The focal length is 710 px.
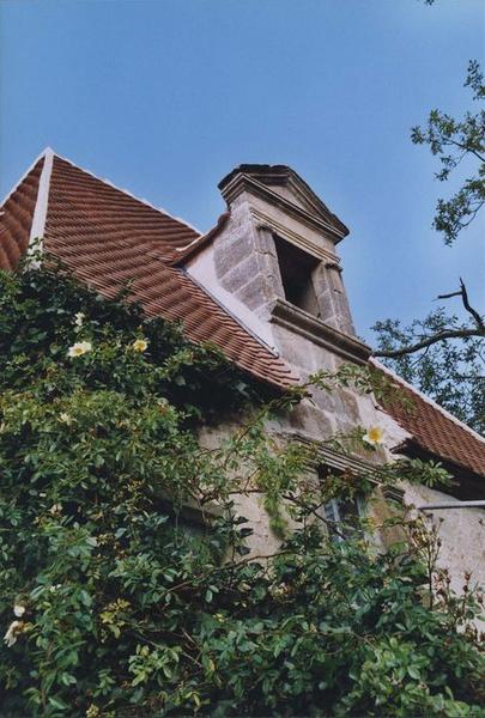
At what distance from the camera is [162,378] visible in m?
4.21

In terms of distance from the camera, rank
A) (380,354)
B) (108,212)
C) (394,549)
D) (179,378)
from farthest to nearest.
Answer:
(380,354)
(108,212)
(179,378)
(394,549)

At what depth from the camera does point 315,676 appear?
296 centimetres

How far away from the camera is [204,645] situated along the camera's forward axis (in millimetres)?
2973

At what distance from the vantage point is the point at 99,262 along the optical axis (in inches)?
211

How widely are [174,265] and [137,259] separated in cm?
67

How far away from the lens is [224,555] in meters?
3.80

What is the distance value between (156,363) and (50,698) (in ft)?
7.00

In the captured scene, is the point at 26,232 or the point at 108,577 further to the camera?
the point at 26,232

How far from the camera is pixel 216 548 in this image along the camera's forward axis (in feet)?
12.2

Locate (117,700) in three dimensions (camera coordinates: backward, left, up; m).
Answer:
(-2.92, 0.51, -1.40)

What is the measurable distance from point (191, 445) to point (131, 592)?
94 centimetres

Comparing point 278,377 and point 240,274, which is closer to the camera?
point 278,377

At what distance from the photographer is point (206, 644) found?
9.76ft

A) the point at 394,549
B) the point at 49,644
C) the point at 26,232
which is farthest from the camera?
the point at 26,232

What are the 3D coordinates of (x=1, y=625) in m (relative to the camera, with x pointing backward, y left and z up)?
(-3.07, 1.04, -1.15)

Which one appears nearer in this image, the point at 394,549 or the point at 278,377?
the point at 394,549

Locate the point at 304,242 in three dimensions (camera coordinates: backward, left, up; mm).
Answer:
(-6762, -592, 1110)

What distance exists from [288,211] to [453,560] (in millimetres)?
3468

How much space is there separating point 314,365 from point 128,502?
2673mm

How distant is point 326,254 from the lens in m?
6.92

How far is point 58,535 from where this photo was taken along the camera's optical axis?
120 inches

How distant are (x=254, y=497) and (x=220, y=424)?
0.53 meters
